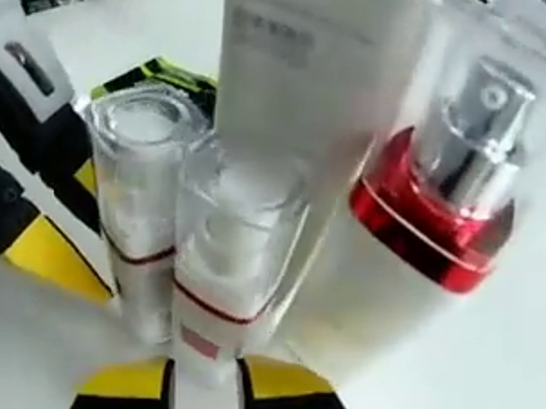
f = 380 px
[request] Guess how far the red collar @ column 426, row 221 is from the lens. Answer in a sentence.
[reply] That's 72 millimeters.
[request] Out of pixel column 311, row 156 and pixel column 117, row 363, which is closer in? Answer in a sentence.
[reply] That would be pixel column 311, row 156.
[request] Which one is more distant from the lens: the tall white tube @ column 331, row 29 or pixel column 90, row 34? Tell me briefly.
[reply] Pixel column 90, row 34, by depth.
